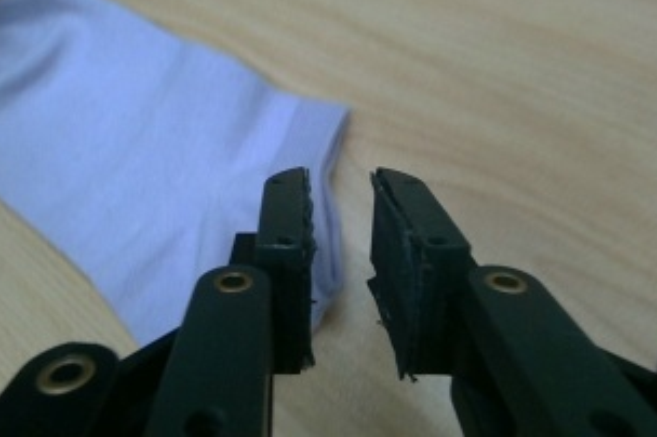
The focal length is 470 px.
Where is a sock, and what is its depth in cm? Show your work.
Location: (124, 133)
Endpoints: (89, 277), (194, 44)
Size in pixels = √((194 − 89)² + (277 − 44)²) = 256 px
Actual size ≈ 8.9 cm
Distance from the camera = focal length × actual size ÷ size in pixels = 470 × 8.9 ÷ 256 = 16.3 cm
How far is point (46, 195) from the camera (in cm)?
15.4
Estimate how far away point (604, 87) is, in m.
0.146
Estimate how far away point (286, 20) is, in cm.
17.7
